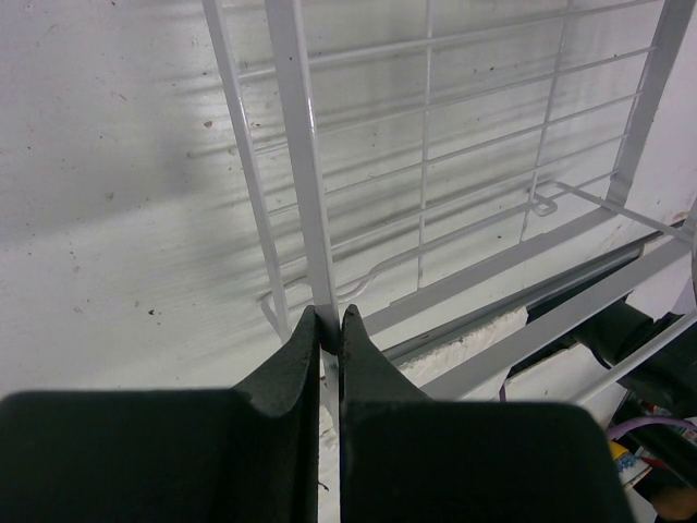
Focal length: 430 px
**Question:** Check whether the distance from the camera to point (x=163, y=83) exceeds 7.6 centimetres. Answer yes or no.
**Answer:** yes

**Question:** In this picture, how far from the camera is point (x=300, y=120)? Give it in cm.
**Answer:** Somewhere near 11.0 centimetres.

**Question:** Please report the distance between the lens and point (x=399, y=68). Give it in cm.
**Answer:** Looks like 21.3 centimetres.

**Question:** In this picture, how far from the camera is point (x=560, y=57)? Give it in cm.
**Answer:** It's 27.1 centimetres away.

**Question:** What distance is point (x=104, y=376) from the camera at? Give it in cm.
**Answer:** I'd estimate 21.0 centimetres.

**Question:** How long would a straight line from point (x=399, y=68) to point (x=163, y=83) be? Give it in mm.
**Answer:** Looks like 113 millimetres.

